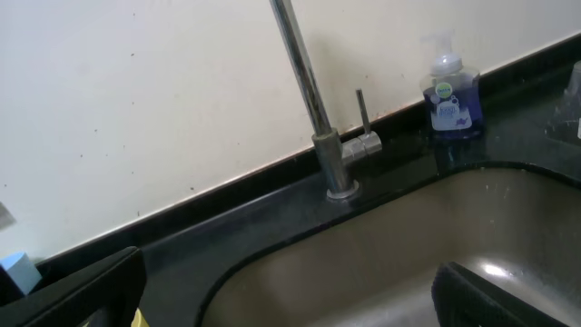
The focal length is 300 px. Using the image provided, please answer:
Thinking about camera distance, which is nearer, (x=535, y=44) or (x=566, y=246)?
(x=566, y=246)

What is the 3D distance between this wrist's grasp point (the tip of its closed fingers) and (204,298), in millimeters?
251

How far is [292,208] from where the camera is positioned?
15.19 inches

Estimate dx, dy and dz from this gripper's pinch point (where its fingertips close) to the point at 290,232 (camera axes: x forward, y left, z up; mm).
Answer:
(249, 0, -47)

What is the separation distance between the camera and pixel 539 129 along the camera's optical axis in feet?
1.115

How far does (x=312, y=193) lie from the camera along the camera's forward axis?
39.7cm

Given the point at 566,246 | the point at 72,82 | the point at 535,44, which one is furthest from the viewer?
the point at 535,44

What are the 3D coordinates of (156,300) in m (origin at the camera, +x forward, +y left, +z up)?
(0.332, 0.151, -0.150)

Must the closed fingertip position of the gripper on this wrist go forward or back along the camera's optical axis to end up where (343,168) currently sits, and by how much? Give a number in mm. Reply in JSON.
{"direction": "forward", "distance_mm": 261}

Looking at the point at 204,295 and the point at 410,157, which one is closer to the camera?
the point at 204,295

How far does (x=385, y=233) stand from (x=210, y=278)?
207mm

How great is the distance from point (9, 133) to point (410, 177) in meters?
0.514

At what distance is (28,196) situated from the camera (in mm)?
415

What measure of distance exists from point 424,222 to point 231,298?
9.31 inches

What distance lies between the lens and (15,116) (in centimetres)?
37.8

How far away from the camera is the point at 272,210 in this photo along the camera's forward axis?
39.9cm

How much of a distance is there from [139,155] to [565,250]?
0.502 metres

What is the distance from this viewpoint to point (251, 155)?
1.412 feet

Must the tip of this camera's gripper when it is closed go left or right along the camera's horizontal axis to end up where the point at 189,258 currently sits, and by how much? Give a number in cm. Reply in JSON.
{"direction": "left", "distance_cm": 13.1}

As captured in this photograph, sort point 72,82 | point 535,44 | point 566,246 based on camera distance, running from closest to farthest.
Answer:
point 566,246 → point 72,82 → point 535,44

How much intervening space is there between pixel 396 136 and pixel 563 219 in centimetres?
21.0

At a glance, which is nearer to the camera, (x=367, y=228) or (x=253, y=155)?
(x=367, y=228)

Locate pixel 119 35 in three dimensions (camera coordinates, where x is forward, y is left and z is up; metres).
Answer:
(0.361, 0.211, 0.161)

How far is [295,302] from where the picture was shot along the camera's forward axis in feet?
1.169

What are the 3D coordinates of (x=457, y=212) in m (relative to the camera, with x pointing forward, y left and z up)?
(0.348, -0.197, -0.054)

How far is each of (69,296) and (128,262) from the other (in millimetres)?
22

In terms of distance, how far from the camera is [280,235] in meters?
0.349
